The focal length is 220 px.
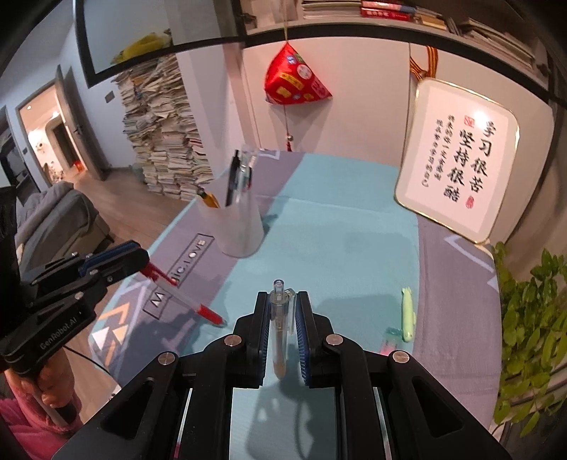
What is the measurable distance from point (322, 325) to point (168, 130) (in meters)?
1.282

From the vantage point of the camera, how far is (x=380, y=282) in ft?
0.835

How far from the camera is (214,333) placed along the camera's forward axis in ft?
0.782

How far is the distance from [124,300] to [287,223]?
0.994 feet

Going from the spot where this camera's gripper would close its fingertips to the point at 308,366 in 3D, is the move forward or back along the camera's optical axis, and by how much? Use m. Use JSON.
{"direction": "back", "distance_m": 0.058}

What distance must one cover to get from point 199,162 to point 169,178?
413 millimetres

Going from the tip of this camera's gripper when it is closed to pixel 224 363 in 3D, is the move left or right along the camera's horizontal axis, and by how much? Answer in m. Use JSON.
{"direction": "left", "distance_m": 0.021}

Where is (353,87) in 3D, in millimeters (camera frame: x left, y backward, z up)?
(-207, -486, 444)

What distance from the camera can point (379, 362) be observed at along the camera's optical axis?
7.0 centimetres

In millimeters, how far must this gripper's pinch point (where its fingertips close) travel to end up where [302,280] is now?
149

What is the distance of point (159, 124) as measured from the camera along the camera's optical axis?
0.979 meters

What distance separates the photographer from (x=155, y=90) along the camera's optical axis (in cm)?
77.6

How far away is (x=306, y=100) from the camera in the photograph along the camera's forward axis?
1.740 ft

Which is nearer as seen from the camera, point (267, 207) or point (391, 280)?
point (391, 280)

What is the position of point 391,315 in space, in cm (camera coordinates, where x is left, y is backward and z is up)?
(-12.9, -22.3, -8.7)

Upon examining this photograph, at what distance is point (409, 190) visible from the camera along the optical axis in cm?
32.0

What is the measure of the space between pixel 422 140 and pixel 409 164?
49mm

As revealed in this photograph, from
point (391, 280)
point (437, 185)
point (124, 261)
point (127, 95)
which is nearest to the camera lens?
point (124, 261)

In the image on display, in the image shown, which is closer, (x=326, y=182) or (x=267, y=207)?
(x=267, y=207)

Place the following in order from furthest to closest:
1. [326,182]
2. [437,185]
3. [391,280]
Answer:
1. [326,182]
2. [437,185]
3. [391,280]

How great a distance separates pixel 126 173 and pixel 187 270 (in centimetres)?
270.5

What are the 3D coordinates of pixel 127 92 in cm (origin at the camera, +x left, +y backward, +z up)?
(95.2, -85.4, 92.3)

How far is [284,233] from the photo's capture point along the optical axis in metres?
0.335

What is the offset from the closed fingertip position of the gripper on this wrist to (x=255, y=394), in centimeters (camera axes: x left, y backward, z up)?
(2.9, -5.6, -12.3)

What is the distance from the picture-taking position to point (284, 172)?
1.497 ft

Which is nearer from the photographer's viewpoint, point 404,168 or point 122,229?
point 404,168

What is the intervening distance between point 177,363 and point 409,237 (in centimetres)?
33.0
